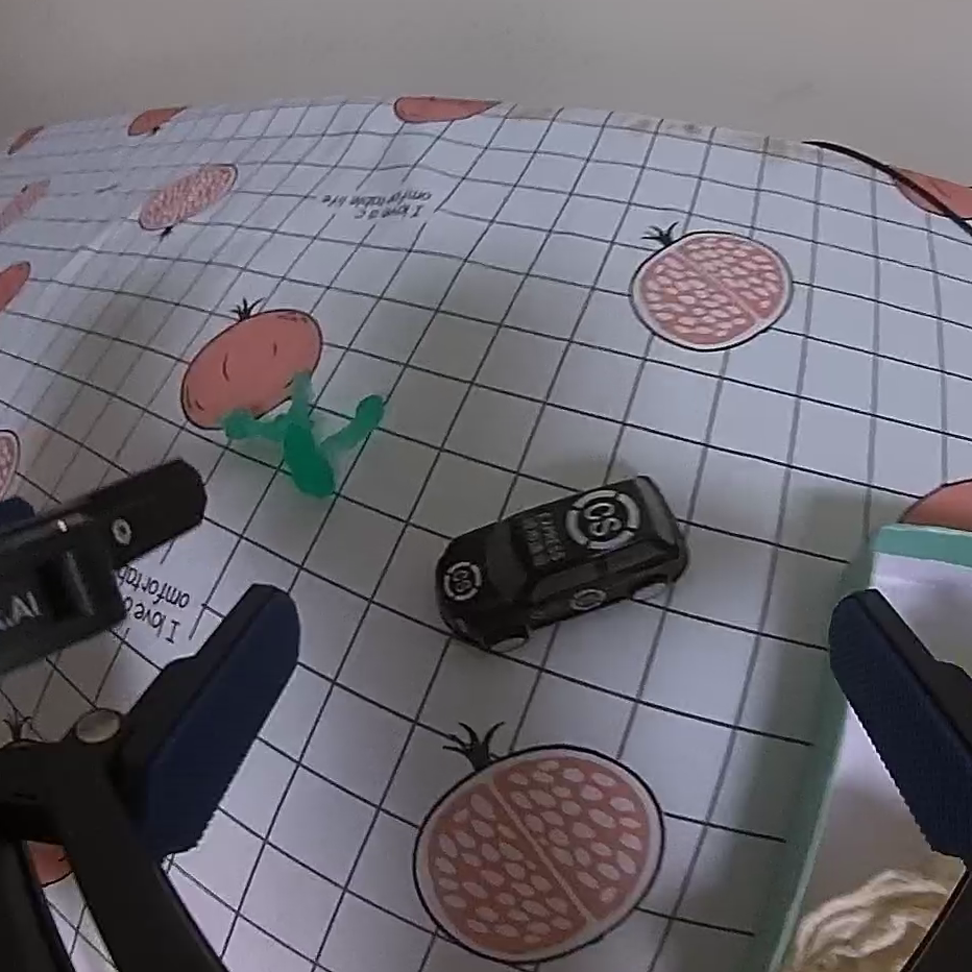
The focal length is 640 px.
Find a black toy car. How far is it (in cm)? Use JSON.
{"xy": [573, 555], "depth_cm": 16.5}
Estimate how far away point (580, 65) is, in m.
0.356
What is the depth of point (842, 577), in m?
0.181
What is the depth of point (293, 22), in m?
0.384
